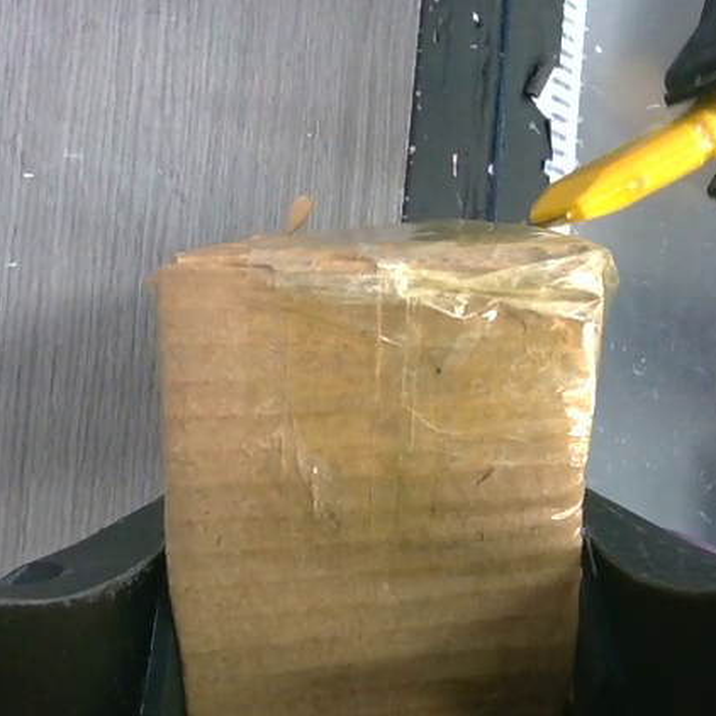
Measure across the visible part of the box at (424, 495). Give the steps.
Actual size ≈ 5.0 cm
Opposite edges: (167, 499), (581, 494)
Size in the image = sqrt((581 - 167)^2 + (499 - 494)^2) = 414 px
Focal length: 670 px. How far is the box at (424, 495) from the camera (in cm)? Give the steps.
Distance from the camera = focal length * actual size / size in the image = 670 * 5.0 / 414 = 8.1 cm
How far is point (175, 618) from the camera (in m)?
0.08
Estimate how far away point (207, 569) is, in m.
0.08
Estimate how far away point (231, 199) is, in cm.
29.7
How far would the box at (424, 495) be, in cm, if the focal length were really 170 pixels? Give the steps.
Distance from the camera = focal length * actual size / size in the image = 170 * 5.0 / 414 = 2.1 cm
